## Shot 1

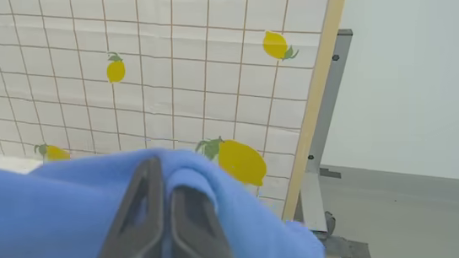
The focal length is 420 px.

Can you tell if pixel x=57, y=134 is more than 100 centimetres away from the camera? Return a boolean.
False
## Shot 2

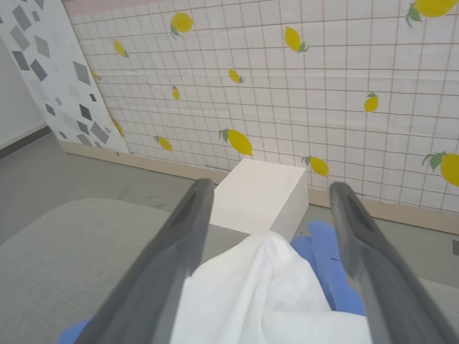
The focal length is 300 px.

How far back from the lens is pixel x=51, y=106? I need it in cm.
132.9 centimetres.
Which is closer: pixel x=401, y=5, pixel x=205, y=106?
Pixel x=401, y=5.
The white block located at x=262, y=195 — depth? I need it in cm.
75.9 centimetres.
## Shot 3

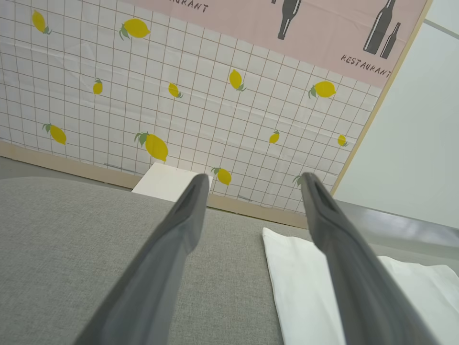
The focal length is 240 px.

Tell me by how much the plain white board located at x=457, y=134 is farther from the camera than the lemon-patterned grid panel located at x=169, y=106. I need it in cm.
17.1 centimetres.
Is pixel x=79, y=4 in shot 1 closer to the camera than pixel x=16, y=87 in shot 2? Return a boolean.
True
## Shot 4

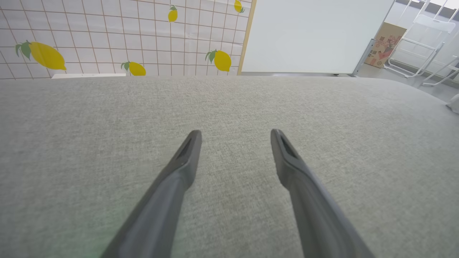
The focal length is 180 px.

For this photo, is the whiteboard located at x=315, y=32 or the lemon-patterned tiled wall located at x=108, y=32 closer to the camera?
The lemon-patterned tiled wall.
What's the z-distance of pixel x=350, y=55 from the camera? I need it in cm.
124.1 centimetres.
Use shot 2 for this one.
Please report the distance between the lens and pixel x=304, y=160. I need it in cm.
79.5 centimetres.
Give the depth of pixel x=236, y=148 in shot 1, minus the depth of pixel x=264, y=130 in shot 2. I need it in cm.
-16.9 centimetres.
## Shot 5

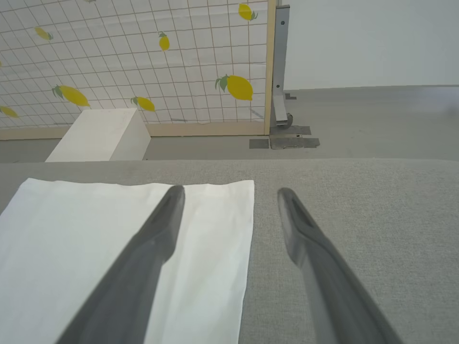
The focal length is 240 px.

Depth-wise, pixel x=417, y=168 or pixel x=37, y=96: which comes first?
Pixel x=417, y=168.
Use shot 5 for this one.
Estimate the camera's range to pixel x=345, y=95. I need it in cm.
87.6 centimetres.
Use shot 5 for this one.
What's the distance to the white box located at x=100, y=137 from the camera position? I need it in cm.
71.9 centimetres.
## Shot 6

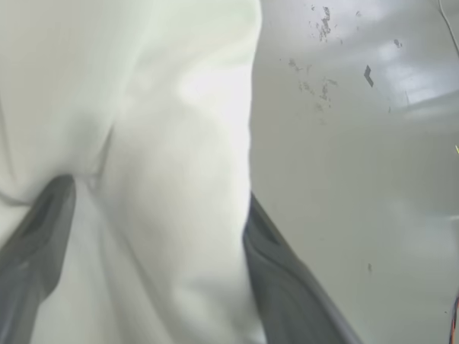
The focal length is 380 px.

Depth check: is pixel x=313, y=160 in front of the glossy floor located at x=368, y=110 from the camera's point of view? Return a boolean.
True
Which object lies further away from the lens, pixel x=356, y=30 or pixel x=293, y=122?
Pixel x=356, y=30.
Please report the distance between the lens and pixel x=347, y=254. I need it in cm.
92.8 centimetres.
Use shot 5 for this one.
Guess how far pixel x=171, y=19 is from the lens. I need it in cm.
56.8 centimetres.
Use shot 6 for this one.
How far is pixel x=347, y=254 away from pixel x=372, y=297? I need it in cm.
14.0 centimetres.
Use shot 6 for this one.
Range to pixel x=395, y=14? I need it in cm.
128.2 centimetres.
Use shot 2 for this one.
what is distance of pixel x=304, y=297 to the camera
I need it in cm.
27.5 centimetres.
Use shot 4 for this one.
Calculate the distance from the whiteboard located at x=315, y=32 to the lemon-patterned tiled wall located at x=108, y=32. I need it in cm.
102.9 centimetres.
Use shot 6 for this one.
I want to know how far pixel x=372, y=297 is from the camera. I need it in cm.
98.4 centimetres.
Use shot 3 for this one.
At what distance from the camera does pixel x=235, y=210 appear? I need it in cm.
90.9 centimetres.
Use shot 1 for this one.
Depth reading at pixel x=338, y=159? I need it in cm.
84.6 centimetres.
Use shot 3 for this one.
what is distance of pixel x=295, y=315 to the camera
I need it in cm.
23.7 centimetres.
